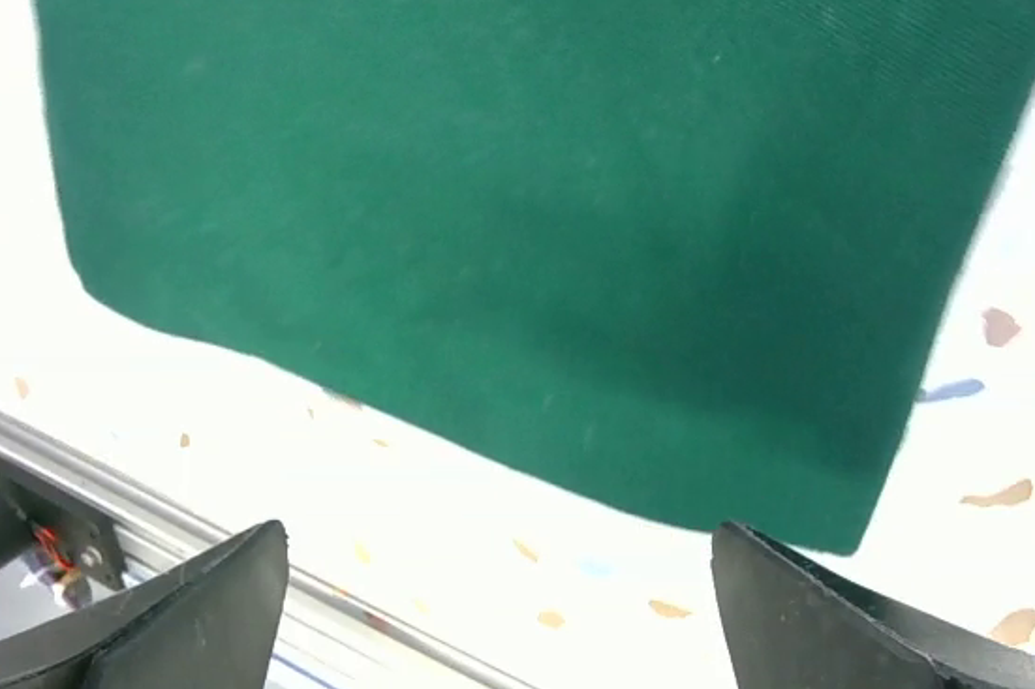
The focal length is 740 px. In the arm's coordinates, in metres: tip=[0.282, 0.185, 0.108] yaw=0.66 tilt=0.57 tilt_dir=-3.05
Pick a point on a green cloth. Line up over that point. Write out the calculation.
Green cloth: pixel (633, 241)
Spot straight below the gripper: (606, 412)
Gap right in the picture ~ 0.004 m
Gap up in the picture ~ 0.046 m
Picture right, in the arm's axes = (cos(yaw), sin(yaw)) = (cos(0.66), sin(0.66)) = (0.790, 0.613)
Picture up, in the arm's axes = (-sin(yaw), cos(yaw)) = (-0.613, 0.790)
Move = gap right * picture right + gap up * picture up = 0.004 * (0.790, 0.613) + 0.046 * (-0.613, 0.790) = (-0.025, 0.039) m
Goal = tip + move = (0.282, 0.185) + (-0.025, 0.039) = (0.257, 0.224) m
Distance to move = sqrt((-0.025)**2 + 0.039**2) = 0.046 m
Lined up to begin with (within 0.02 m)? 0.046 >= 0.02, so no
